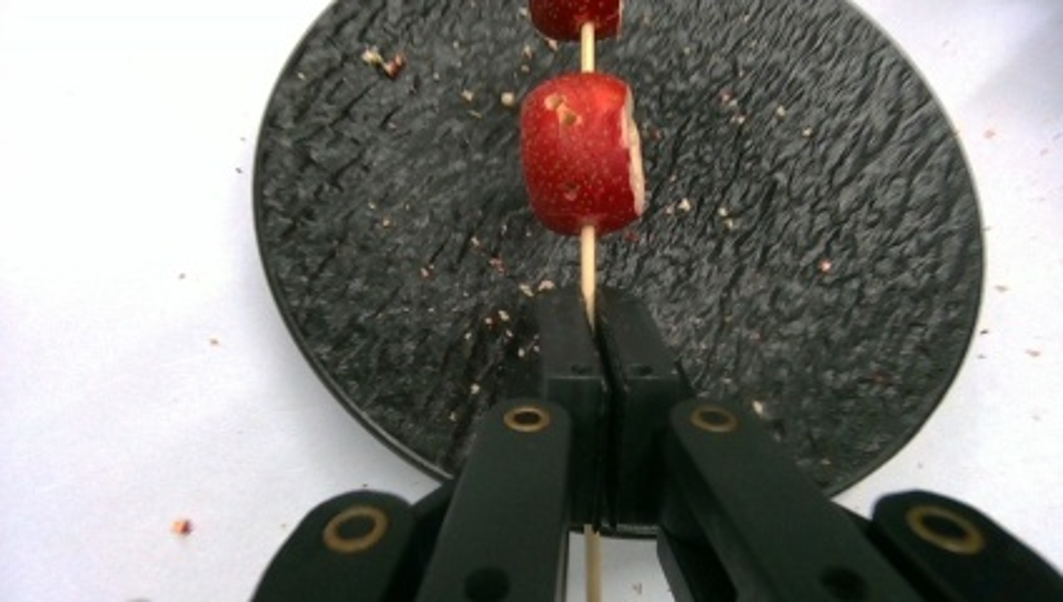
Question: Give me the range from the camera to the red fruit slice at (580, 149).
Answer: 9.2 centimeters, roughly.

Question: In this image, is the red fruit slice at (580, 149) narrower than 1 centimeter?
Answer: No

